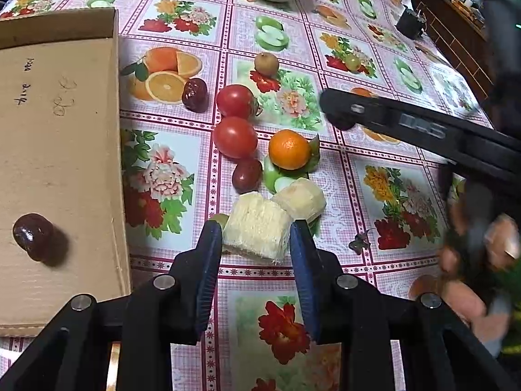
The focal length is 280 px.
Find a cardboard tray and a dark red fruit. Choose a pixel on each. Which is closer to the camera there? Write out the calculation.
Cardboard tray: at (40, 130), depth ~ 17.9 cm
Dark red fruit: at (246, 173), depth ~ 20.4 cm
Depths: 17.9 < 20.4
Closer to the camera: cardboard tray
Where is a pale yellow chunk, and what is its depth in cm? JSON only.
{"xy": [255, 228], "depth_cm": 11.8}
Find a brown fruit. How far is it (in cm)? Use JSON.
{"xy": [266, 64], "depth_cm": 28.7}
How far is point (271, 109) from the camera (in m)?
0.273
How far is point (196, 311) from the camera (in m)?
0.072
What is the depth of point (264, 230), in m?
0.118
